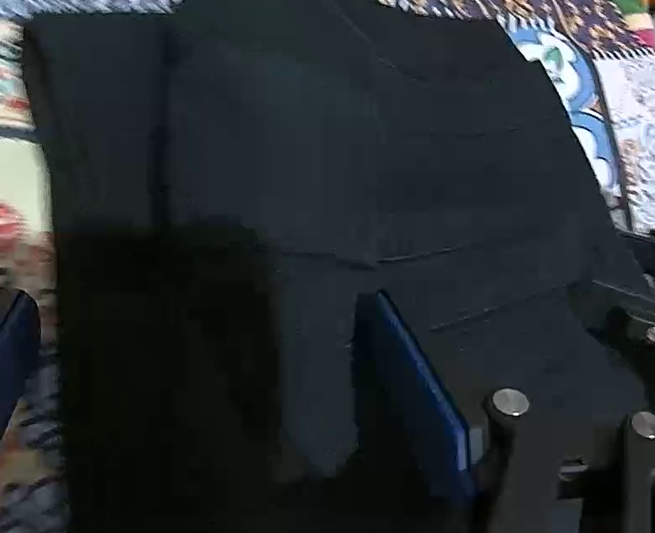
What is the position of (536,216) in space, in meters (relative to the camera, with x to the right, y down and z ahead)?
(0.086, -0.016, 0.201)

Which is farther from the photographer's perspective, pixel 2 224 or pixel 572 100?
pixel 572 100

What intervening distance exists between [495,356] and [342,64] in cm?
10.9

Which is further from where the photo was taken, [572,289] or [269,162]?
[572,289]

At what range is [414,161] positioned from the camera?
0.170m

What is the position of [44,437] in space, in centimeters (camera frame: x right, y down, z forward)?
(-6.4, 4.4, 10.7)

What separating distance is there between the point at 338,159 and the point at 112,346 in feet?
0.264

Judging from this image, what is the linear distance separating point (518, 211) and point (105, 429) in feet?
0.533

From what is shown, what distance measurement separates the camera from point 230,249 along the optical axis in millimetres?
124

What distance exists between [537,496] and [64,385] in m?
0.104

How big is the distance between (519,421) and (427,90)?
0.137 meters

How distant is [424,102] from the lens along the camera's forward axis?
0.588ft

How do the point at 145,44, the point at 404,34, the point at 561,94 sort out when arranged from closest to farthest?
1. the point at 145,44
2. the point at 404,34
3. the point at 561,94

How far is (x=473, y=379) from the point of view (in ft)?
0.293

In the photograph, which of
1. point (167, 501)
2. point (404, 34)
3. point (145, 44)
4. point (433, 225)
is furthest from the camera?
point (404, 34)

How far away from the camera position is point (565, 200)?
0.214 m

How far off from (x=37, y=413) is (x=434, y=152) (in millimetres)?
147

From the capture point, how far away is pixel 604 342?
190 millimetres

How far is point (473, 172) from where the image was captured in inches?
7.30

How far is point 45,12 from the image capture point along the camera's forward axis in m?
0.121

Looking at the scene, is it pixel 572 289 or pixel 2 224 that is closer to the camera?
pixel 2 224

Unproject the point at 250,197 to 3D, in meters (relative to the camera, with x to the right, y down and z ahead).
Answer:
(-0.019, -0.017, 0.129)

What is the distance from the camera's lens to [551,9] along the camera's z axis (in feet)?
1.060
